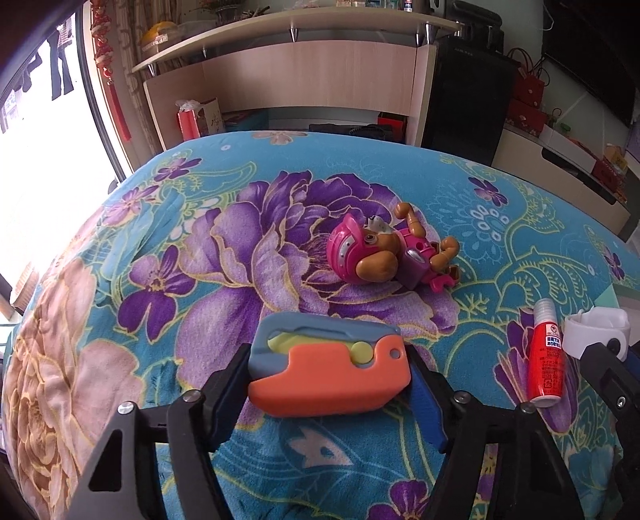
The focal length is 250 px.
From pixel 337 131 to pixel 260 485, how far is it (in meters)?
1.189

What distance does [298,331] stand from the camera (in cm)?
11.0

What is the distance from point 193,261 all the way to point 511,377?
0.726 feet

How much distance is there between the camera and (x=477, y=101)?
0.682 meters

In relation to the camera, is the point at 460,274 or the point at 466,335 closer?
the point at 466,335

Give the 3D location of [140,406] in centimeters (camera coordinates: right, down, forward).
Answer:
(-10.3, 6.9, 9.5)

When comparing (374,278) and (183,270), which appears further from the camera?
(183,270)

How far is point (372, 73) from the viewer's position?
2.800 feet

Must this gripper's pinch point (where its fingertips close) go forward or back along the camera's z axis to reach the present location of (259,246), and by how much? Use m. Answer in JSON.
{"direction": "forward", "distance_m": 0.033}

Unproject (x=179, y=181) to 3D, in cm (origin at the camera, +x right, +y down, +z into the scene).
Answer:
(-16.6, -11.4, 22.7)

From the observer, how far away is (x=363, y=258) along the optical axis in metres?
0.127

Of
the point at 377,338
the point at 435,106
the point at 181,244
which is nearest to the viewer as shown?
the point at 377,338

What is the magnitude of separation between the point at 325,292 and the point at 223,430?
3.75 inches

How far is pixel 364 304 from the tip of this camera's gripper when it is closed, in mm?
33

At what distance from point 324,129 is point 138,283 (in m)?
1.135

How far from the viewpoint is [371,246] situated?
4.94 inches

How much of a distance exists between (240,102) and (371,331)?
155.5 cm

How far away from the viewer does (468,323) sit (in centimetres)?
12.8

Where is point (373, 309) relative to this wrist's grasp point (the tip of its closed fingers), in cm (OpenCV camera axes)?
(2.8, -1.9, 0.7)

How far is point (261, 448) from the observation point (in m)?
0.092

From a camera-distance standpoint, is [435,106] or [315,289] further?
[435,106]

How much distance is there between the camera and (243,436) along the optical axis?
0.309 ft

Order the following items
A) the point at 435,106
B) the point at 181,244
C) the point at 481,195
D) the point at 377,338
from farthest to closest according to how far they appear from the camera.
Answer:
the point at 435,106 → the point at 481,195 → the point at 181,244 → the point at 377,338

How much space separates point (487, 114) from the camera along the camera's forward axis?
711 mm

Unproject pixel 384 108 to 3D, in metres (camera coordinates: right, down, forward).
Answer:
(0.304, -0.888, 1.002)

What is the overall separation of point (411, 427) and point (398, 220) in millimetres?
144

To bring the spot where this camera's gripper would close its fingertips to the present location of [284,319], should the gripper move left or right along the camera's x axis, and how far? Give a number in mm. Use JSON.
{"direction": "left", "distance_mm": 19}
